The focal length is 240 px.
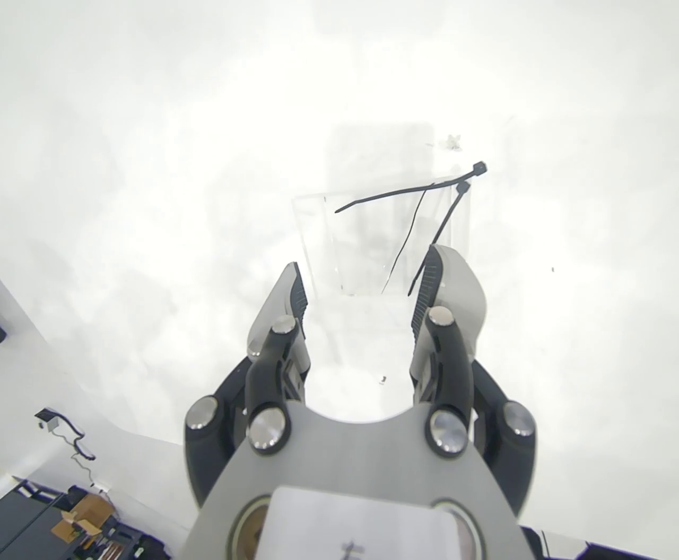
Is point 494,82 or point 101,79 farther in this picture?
point 101,79

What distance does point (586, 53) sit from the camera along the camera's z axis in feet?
0.38

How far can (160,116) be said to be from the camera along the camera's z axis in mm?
172

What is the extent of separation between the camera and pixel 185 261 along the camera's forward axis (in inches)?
8.73

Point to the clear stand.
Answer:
(310, 239)

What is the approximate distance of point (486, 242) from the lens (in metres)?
0.16

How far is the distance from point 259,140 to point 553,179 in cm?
18.8

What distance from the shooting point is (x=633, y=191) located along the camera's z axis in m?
0.13

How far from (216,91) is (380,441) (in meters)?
0.21

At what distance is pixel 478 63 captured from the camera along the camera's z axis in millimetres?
125

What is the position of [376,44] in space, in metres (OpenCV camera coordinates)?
(0.009, -0.120, 0.130)

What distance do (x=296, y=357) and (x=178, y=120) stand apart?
194 millimetres

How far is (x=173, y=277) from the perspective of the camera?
232 mm

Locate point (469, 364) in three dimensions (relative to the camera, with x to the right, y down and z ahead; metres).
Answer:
(0.033, 0.031, 0.072)

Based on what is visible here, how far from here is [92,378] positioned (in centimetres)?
33.7

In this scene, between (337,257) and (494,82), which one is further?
(337,257)

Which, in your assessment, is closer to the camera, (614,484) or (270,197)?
(270,197)

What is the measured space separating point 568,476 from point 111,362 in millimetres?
539
